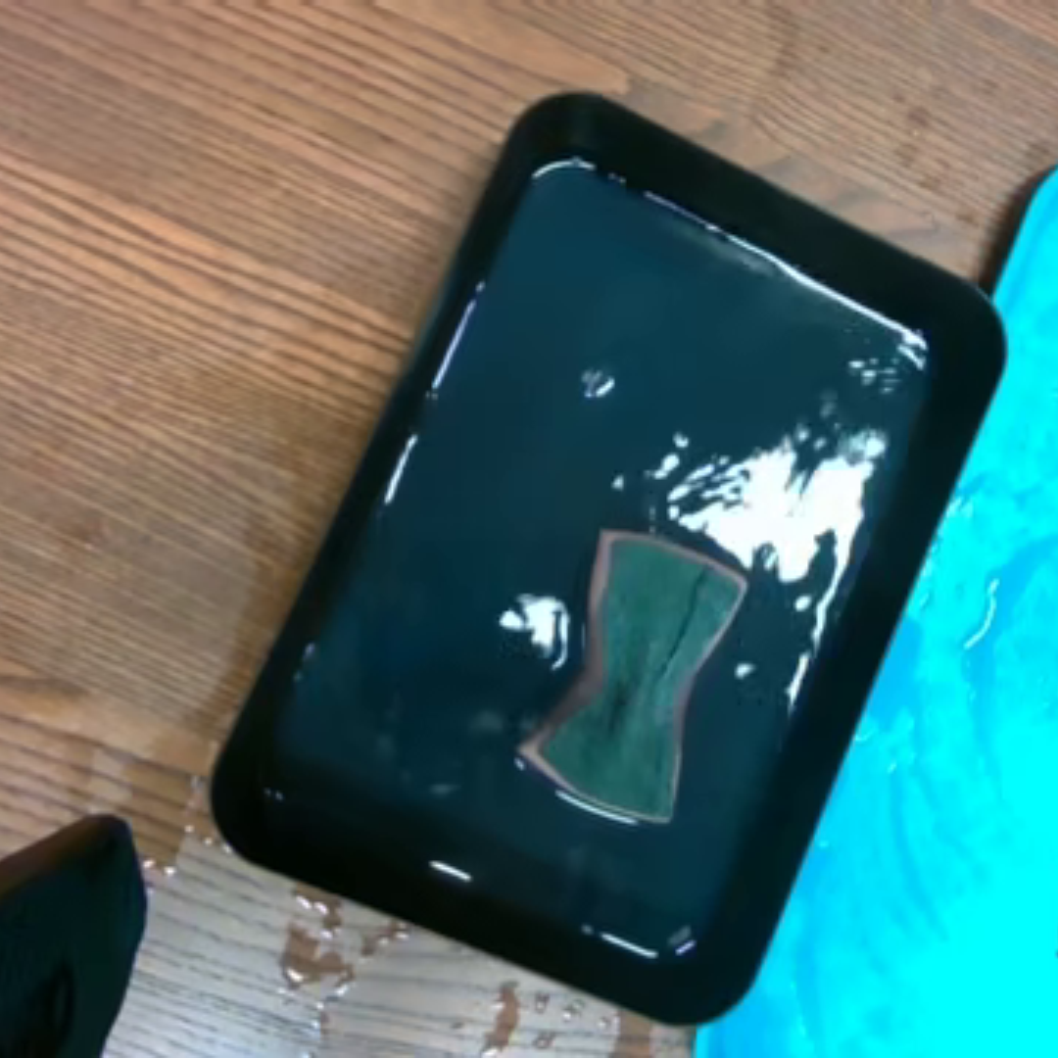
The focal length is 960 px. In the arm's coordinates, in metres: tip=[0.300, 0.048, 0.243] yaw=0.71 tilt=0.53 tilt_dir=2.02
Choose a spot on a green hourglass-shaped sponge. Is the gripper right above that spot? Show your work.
Green hourglass-shaped sponge: at (639, 674)
Where the gripper would land: (499, 659)
Offset right in the picture: about 0.046 m
Offset up in the picture: about -0.003 m
Picture right, in the arm's axes = (cos(yaw), sin(yaw)) = (cos(0.71), sin(0.71)) = (0.758, 0.652)
Picture up, in the arm's axes = (-sin(yaw), cos(yaw)) = (-0.652, 0.758)
Move = offset right * picture right + offset up * picture up = 0.046 * (0.758, 0.652) + (-0.003) * (-0.652, 0.758) = (0.037, 0.028) m
Goal = tip + move = (0.300, 0.048) + (0.037, 0.028) = (0.337, 0.076) m
Distance to move = sqrt(0.037^2 + 0.028^2) = 0.046 m
Lined up (within 0.02 m)? 0.046 >= 0.02, so no
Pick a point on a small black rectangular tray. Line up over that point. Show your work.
Small black rectangular tray: at (515, 383)
Where the gripper would land: (499, 659)
Offset right in the picture: about 0.003 m
Offset up in the picture: about 0.099 m
Picture right, in the arm's axes = (cos(yaw), sin(yaw)) = (cos(0.71), sin(0.71)) = (0.758, 0.652)
Picture up, in the arm's axes = (-sin(yaw), cos(yaw)) = (-0.652, 0.758)
Move = offset right * picture right + offset up * picture up = 0.003 * (0.758, 0.652) + 0.099 * (-0.652, 0.758) = (-0.062, 0.077) m
Goal = tip + move = (0.300, 0.048) + (-0.062, 0.077) = (0.238, 0.125) m
Distance to move = sqrt((-0.062)^2 + 0.077^2) = 0.099 m
Lined up before the move (within 0.02 m)? 0.099 >= 0.02, so no
